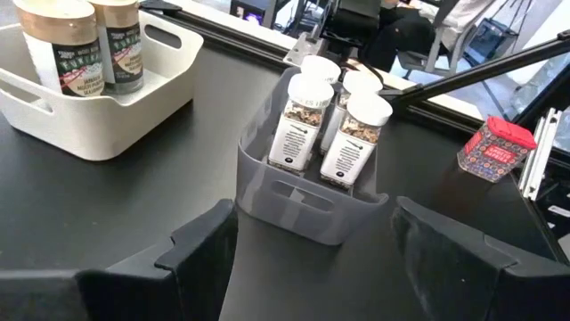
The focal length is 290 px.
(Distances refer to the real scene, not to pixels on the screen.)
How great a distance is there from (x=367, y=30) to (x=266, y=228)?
13.85 inches

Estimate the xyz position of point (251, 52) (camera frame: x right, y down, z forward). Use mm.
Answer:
(-67, -207, 538)

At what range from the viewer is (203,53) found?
20.18 inches

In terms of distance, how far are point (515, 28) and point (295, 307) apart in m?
4.719

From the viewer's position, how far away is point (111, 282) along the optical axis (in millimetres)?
40

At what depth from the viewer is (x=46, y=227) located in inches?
9.29

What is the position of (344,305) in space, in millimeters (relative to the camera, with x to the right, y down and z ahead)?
(50, 127, 255)

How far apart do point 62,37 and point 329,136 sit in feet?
0.940

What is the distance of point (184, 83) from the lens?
0.357m

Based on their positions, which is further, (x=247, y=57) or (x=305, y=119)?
(x=247, y=57)

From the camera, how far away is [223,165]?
1.106 ft

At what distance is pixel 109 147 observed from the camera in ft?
0.922

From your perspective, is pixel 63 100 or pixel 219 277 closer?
pixel 219 277

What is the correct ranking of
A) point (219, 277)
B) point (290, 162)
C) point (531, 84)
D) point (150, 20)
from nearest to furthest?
point (219, 277), point (290, 162), point (150, 20), point (531, 84)

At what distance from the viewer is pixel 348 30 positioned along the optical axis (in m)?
0.462

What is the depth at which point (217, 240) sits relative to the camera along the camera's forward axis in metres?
0.080

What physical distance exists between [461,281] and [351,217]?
180 mm

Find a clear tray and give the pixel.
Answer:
(303, 191)
